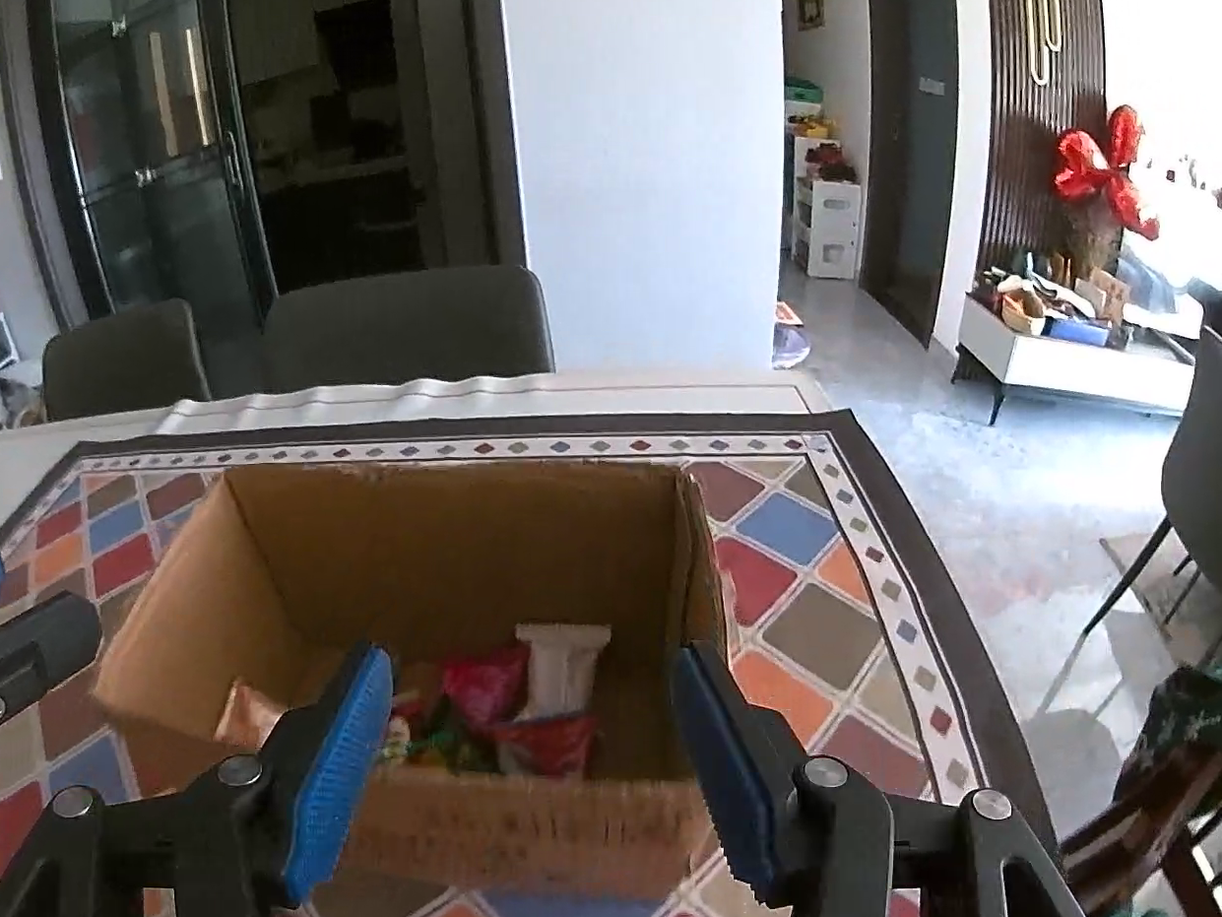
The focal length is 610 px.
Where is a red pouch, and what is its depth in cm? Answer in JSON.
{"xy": [482, 684], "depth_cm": 30.8}
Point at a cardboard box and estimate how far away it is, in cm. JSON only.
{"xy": [295, 564], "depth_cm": 31.5}
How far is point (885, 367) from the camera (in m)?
2.192
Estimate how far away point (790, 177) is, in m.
3.049
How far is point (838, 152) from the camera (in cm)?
281.5
